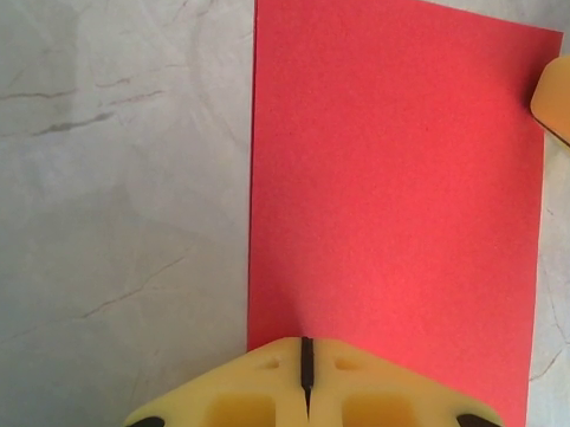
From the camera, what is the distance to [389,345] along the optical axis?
112 mm

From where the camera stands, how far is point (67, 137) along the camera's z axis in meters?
0.06

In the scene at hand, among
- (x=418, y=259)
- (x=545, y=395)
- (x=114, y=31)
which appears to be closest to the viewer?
(x=114, y=31)

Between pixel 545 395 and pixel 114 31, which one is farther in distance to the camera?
pixel 545 395

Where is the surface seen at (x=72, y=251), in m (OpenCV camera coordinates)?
(-0.030, 0.005, 0.068)

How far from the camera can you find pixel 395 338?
112mm

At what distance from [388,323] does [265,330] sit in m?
0.03

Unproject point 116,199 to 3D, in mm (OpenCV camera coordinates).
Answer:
(-25, -2, 69)

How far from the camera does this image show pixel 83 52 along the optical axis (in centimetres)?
6.2

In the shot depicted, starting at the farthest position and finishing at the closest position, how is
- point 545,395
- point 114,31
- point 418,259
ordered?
point 545,395 > point 418,259 > point 114,31

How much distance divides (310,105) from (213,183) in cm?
2.3

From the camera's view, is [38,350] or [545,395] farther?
[545,395]

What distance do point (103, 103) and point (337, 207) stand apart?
0.05 meters

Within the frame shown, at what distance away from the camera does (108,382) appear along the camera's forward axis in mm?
76

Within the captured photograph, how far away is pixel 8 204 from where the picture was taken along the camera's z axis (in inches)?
2.44

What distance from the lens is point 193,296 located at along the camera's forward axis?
80mm

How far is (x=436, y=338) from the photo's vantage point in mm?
122

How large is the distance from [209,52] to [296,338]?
2.11 inches

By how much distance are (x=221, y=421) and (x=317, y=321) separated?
30 mm

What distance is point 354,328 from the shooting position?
0.338 ft

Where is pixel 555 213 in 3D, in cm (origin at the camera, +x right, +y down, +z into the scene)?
(8.6, 0.0, 14.4)

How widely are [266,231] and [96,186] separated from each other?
0.03 metres

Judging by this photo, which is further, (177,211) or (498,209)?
(498,209)
